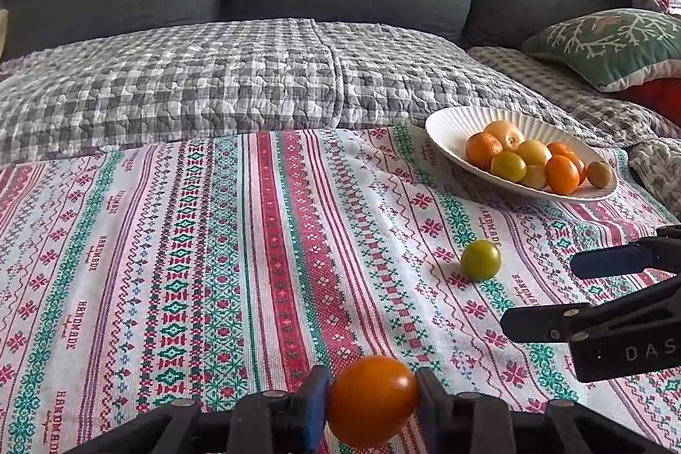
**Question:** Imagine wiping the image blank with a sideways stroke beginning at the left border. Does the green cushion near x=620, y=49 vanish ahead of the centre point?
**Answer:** no

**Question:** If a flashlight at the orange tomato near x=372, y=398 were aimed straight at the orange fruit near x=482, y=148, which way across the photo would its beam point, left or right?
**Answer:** right

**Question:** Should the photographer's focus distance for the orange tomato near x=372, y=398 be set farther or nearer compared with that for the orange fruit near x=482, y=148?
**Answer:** nearer

